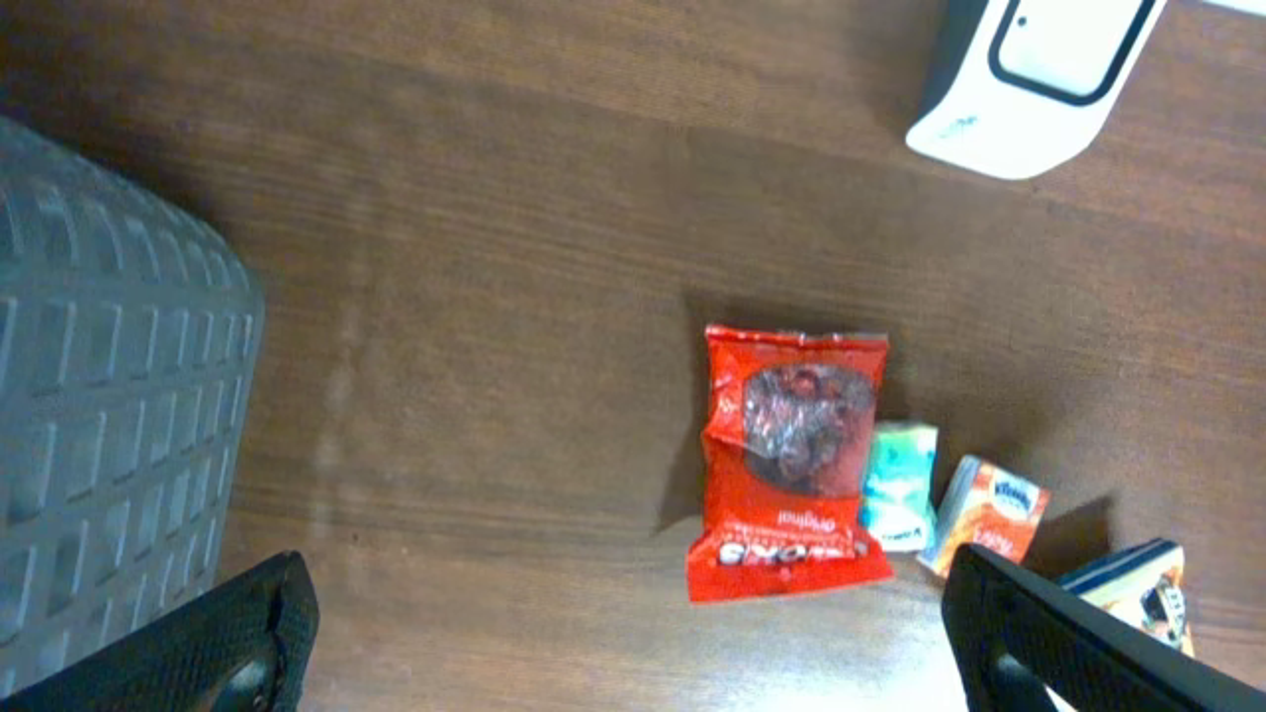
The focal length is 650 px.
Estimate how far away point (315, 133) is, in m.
0.368
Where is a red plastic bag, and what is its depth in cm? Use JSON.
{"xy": [784, 542], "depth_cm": 36.6}
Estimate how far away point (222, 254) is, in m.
0.313
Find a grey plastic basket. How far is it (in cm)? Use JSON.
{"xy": [129, 289], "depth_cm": 20.7}
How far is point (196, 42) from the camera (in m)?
0.360
